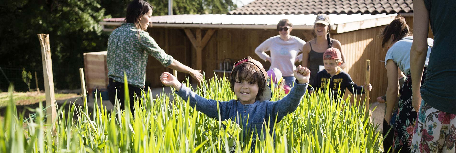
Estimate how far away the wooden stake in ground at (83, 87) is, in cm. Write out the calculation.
Edge pixels: (82, 68), (84, 102)
Actual span ≈ 22.9 cm
Apparent span = √((84 - 82)² + (102 - 68)²) = 34 px
Focal length ≈ 390 px
Depth = focal length · actual span / apparent span = 390 · 22.9 / 34 = 262.7 cm
